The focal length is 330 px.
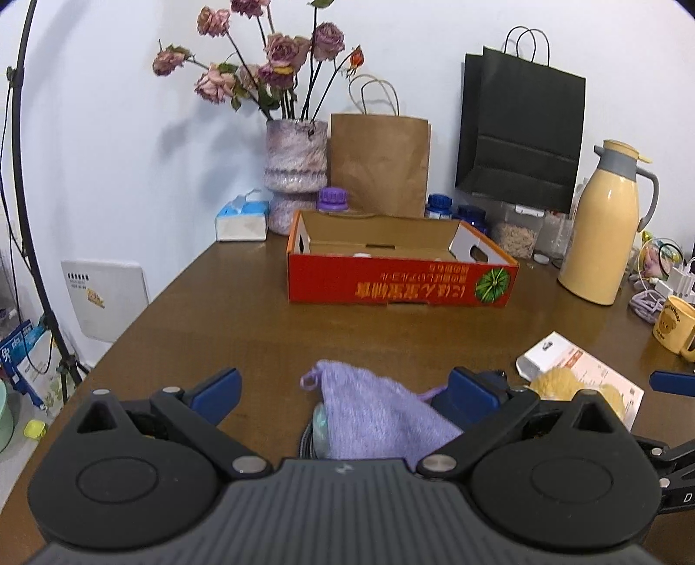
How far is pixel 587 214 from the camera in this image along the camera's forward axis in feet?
1.522

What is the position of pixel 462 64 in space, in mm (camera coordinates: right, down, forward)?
(261, -501, 559)

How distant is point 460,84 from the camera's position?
1.914 ft

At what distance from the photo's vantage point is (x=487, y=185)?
580 millimetres

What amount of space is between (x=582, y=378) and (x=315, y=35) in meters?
0.610

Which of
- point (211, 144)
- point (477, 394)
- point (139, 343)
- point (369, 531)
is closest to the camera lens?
point (369, 531)

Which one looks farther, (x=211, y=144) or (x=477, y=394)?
(x=211, y=144)

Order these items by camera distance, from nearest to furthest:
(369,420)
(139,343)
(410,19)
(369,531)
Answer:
(369,531), (369,420), (139,343), (410,19)

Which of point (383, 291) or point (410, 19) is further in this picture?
point (410, 19)

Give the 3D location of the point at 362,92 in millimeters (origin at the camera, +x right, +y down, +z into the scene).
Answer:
(37, -429, 611)

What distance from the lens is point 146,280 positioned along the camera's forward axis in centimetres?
85.5

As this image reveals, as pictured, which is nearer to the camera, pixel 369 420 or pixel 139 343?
pixel 369 420

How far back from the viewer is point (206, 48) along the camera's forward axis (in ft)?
1.822

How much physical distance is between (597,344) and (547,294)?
0.156 m

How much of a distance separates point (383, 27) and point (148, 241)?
0.822 metres

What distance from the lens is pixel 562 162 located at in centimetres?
53.6

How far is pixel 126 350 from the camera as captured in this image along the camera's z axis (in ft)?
0.985

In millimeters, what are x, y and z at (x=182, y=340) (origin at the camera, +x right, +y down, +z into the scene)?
(-184, 57, 330)

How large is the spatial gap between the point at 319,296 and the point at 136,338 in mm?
237

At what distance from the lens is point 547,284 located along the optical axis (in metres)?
0.549

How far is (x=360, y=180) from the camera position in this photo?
2.095 feet

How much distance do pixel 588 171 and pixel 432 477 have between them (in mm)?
924
